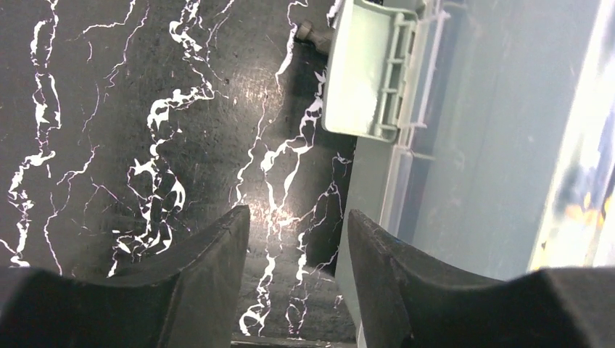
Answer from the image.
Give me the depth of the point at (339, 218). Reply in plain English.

About 33.0 centimetres.

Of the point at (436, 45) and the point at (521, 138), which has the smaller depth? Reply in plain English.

It's the point at (521, 138).

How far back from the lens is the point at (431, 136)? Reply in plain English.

About 21.1 centimetres.

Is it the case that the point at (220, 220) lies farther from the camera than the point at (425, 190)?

no

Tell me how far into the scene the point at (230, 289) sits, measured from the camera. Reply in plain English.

Depth: 10.9 centimetres.

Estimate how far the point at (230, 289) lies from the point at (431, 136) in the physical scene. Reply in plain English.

Approximately 16.6 centimetres.

